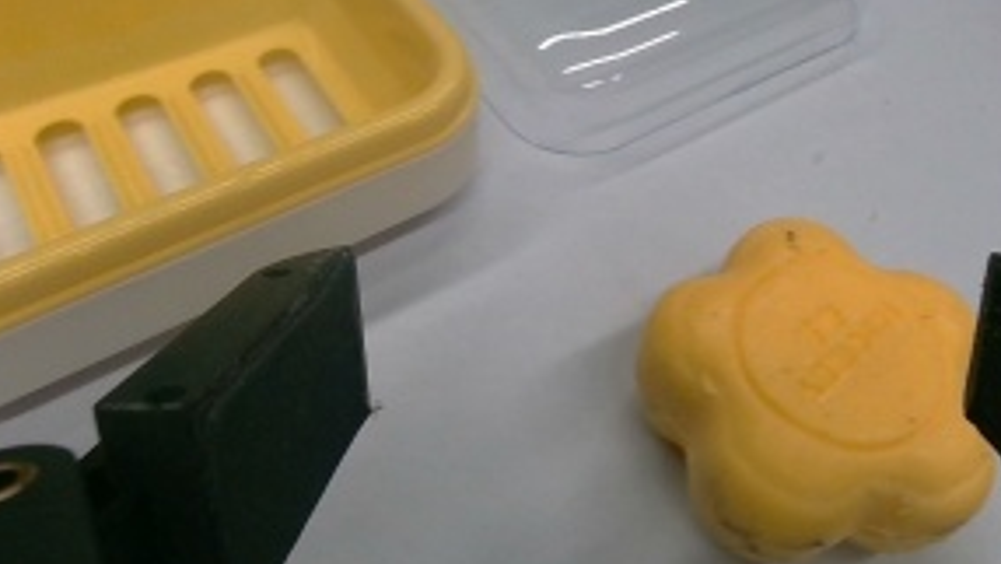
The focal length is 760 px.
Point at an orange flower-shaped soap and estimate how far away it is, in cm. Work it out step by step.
Pixel: (806, 345)
Opposite edges: (786, 223), (834, 542)
Size in the image = √((834 - 786)² + (542 - 223)²) = 323 px
Physical size ≈ 5.7 cm
Depth = focal length · physical size / size in the image = 760 · 5.7 / 323 = 13.4 cm
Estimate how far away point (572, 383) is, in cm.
16.0
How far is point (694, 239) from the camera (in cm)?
18.6
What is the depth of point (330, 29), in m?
0.20
